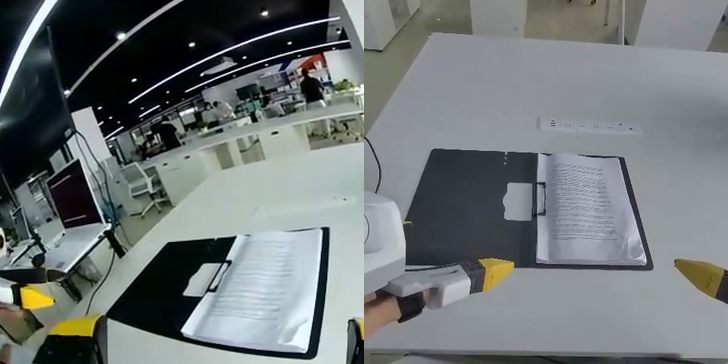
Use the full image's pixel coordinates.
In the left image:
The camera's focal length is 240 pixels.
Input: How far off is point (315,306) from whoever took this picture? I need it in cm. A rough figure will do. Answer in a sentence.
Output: Point (315,306) appears at a camera distance of 27 centimetres.
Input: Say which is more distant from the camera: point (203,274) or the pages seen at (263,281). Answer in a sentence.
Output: Checking point (203,274) against the pages seen at (263,281), the farther from the camera turns out to be point (203,274).
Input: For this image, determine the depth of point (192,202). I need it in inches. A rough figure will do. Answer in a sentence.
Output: From where the picture was taken, point (192,202) is about 40 inches away.
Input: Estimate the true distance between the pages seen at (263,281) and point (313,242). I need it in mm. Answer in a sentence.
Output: Point (313,242) lies at a distance from the pages seen at (263,281) of about 144 millimetres.
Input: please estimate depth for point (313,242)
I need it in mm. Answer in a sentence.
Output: The camera sees point (313,242) at a depth of 415 millimetres.
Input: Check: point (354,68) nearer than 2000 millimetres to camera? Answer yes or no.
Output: no
